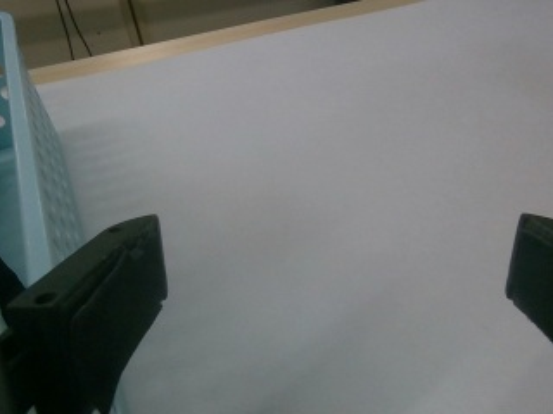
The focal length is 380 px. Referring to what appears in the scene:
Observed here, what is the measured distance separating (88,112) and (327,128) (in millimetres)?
191

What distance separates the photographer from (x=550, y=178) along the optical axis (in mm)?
233

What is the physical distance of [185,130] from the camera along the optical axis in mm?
283

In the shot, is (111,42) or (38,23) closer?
(38,23)

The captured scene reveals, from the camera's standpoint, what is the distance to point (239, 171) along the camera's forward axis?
0.810 ft

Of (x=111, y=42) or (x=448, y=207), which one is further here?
(x=111, y=42)

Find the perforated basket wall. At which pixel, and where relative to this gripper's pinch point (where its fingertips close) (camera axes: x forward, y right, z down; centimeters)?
(30,180), offset (0.3, -9.0, -1.4)

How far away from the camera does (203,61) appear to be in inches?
14.59

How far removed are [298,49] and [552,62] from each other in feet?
0.830

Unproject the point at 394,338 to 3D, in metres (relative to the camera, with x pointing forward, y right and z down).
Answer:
(0.161, 0.052, 0.058)

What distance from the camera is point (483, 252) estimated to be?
0.631ft

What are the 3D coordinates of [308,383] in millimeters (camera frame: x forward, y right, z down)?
(149, 13, 71)

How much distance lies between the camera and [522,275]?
0.084 meters

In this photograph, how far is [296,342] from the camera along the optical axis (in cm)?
16.2

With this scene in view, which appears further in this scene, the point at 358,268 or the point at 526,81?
the point at 526,81

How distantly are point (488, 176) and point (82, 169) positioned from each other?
267 mm

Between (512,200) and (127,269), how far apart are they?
8.83 inches

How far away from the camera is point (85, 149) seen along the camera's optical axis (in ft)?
0.885
